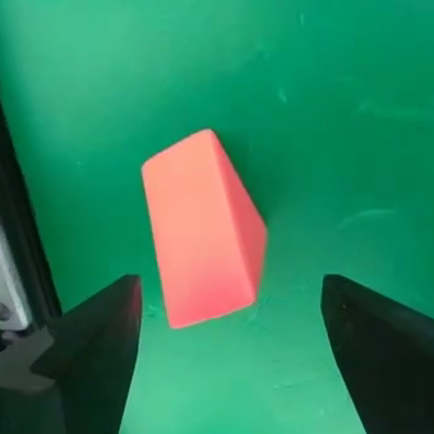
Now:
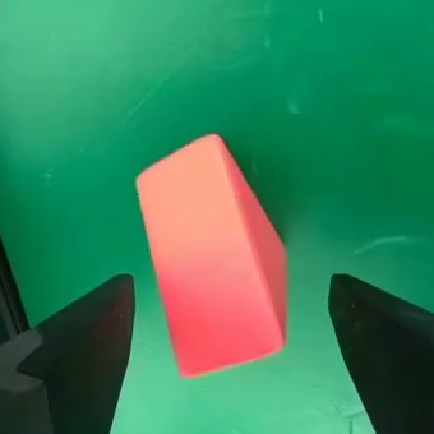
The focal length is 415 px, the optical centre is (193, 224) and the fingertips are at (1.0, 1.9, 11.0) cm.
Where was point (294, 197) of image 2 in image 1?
[280, 178]
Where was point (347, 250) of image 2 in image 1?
[329, 225]
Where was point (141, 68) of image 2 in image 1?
[152, 71]
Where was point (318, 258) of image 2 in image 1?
[301, 233]
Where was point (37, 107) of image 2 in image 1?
[66, 107]
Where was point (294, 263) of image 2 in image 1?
[275, 240]
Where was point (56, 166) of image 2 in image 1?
[79, 157]
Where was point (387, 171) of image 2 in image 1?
[362, 153]
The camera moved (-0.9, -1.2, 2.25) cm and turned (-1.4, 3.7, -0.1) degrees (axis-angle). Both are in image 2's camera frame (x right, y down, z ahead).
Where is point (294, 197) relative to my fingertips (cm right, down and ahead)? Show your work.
In image 1: (280, 178)
Lens distortion: small
Without the rotation = (280, 178) rotated by (1.4, -3.7, 0.1) degrees = (253, 168)
Parallax in x = 253 − 294 = -41 px
Pixels from centre = 253 − 193 = 60 px
Depth = (focal length × move right − pixels from centre × move ahead) ÷ parallax = (415 × (-0.9) − 60 × 2.25) ÷ (-41) = (-373.5 − 135) ÷ (-41) = -508.5 ÷ (-41) = 12.4 cm
Right of the camera = (x − centre x) × depth ÷ focal length = (294 − 193) × 12.4 ÷ 415 = 3.0 cm
Down from the camera = (y − centre y) × depth ÷ focal length = (197 − 224) × 12.4 ÷ 415 = -0.8 cm
From the fingertips = (right, down, depth) − fingertips = (3.0, -0.8, 12.4) − (1.0, 1.9, 11.0) = (2.0, -2.7, 1.4) cm
Would the fingertips close on that exact spot? no
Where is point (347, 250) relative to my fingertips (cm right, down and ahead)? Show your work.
In image 1: (329, 225)
Lens distortion: small
Without the rotation = (329, 225) rotated by (1.4, -3.7, 0.1) degrees = (300, 215)
Parallax in x = 300 − 347 = -47 px
Pixels from centre = 300 − 193 = 107 px
Depth = (focal length × move right − pixels from centre × move ahead) ÷ parallax = (415 × (-0.9) − 107 × 2.25) ÷ (-47) = (-373.5 − 240.75) ÷ (-47) = -614.25 ÷ (-47) = 13.1 cm
Right of the camera = (x − centre x) × depth ÷ focal length = (347 − 193) × 13.1 ÷ 415 = 4.9 cm
Down from the camera = (y − centre y) × depth ÷ focal length = (250 − 224) × 13.1 ÷ 415 = 0.8 cm
From the fingertips = (right, down, depth) − fingertips = (4.9, 0.8, 13.1) − (1.0, 1.9, 11.0) = (3.9, -1.1, 2.1) cm
Would the fingertips close on that exact spot? no
